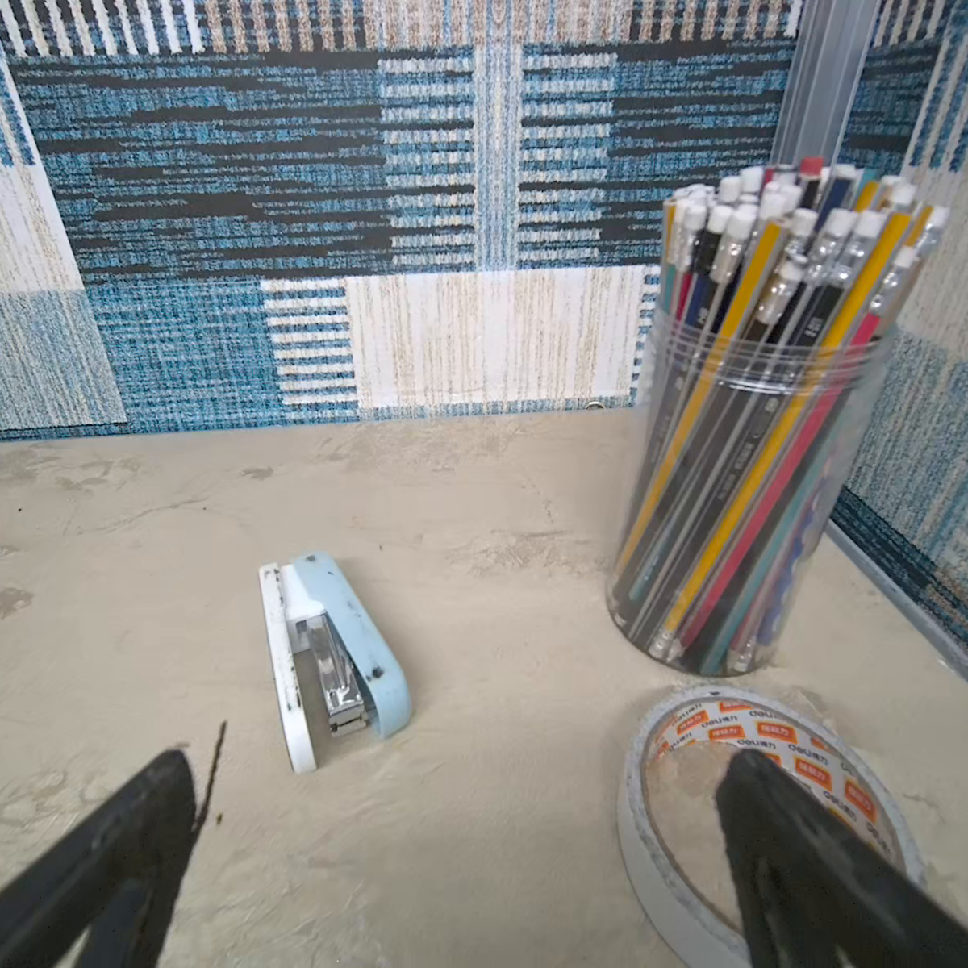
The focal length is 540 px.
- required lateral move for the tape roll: right
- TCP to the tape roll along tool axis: 10 centimetres
